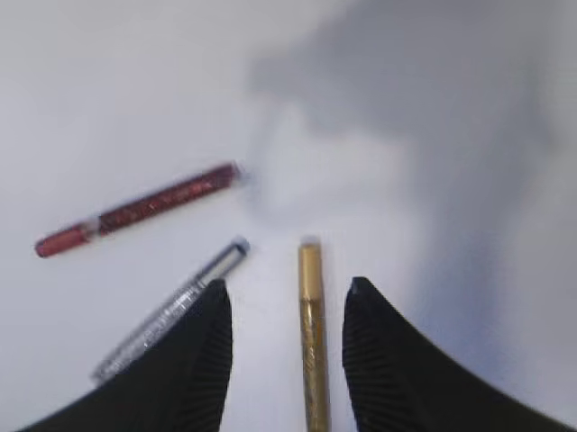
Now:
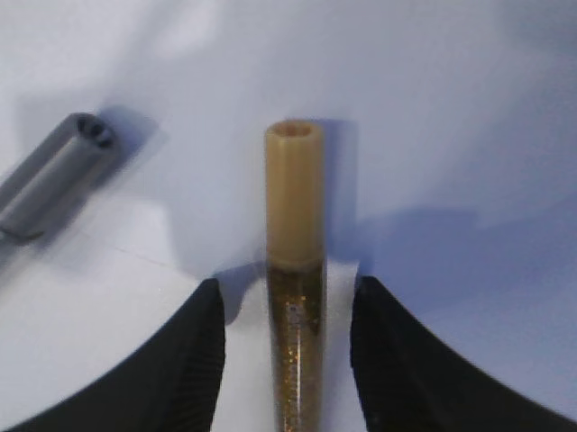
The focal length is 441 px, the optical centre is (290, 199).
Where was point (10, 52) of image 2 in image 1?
[214, 223]
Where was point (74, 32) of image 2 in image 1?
[236, 217]
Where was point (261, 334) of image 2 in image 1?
[298, 347]
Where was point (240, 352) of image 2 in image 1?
[288, 358]
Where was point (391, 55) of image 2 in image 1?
[341, 221]
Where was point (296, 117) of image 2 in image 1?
[310, 243]
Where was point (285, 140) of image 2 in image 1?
[305, 250]
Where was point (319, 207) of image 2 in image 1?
[319, 276]
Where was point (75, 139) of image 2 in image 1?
[235, 249]
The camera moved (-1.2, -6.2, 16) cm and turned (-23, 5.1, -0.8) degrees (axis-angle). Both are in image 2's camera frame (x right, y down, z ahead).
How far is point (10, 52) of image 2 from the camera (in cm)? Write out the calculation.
Match in image 1: (214, 223)
Lens distortion: small
With the camera's turn undone = (214, 223) rotated by (23, -5.1, 0.8) degrees = (167, 36)
Parallax in x = 167 - 10 = 157 px
Pixels from centre = 167 - 290 = -123 px
Depth = (focal length * move right - pixels from centre * move ahead) / parallax = (441 * (-1.2) - (-123) * 16) / 157 = (-529.2 - (-1968)) / 157 = 1438.8 / 157 = 9.2 cm
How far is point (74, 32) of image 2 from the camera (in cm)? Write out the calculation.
Match in image 1: (236, 217)
Lens distortion: small
With the camera's turn undone = (236, 217) rotated by (23, -5.1, 0.8) degrees = (191, 30)
Parallax in x = 191 - 74 = 117 px
Pixels from centre = 191 - 290 = -99 px
Depth = (focal length * move right - pixels from centre * move ahead) / parallax = (441 * (-1.2) - (-99) * 16) / 117 = (-529.2 - (-1584)) / 117 = 1054.8 / 117 = 9.0 cm
